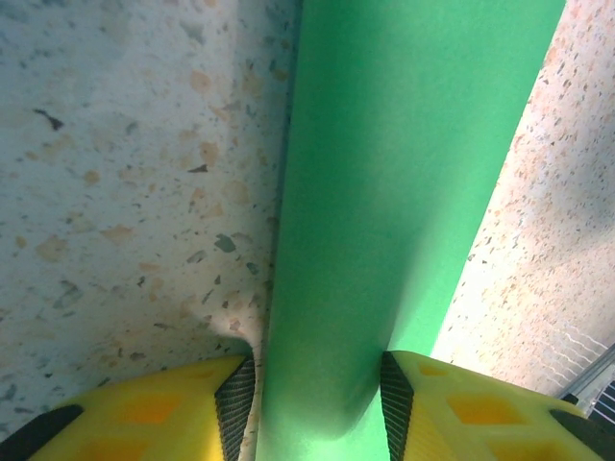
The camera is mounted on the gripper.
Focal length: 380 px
The straight-line distance between the gripper tips and the green paper @ (384, 191) is 49 millimetres.
